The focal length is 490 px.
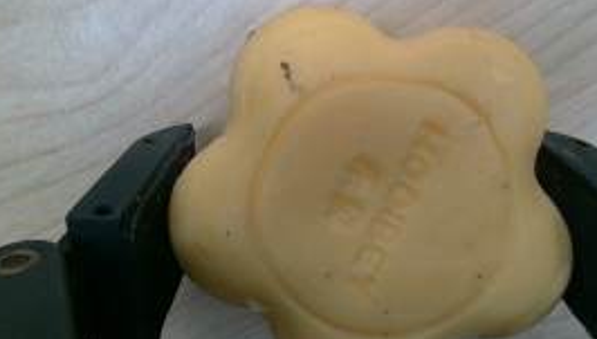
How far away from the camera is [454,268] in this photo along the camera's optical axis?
64 mm

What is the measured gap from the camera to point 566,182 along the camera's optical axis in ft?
0.253

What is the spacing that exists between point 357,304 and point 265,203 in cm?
1.8

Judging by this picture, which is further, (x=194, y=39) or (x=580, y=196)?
(x=194, y=39)

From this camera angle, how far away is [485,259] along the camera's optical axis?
0.064 meters

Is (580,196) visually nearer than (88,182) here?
Yes

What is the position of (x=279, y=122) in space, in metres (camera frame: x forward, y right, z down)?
(0.064, -0.002, -0.006)

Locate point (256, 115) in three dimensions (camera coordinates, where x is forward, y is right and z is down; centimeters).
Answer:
(6.5, -0.6, -0.7)

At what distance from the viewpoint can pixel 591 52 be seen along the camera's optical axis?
0.335 feet

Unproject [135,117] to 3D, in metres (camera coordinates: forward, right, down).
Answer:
(0.108, -0.036, -0.011)

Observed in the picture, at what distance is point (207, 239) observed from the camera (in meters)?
0.068

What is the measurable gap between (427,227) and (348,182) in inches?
0.47

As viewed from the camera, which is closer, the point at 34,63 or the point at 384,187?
the point at 384,187

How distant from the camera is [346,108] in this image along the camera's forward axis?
0.062 meters

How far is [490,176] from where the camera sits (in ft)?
0.210

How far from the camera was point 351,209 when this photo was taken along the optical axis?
6.4 cm

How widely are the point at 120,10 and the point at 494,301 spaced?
9.1cm

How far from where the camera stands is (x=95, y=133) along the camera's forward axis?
4.29 inches

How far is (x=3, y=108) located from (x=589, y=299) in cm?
11.9
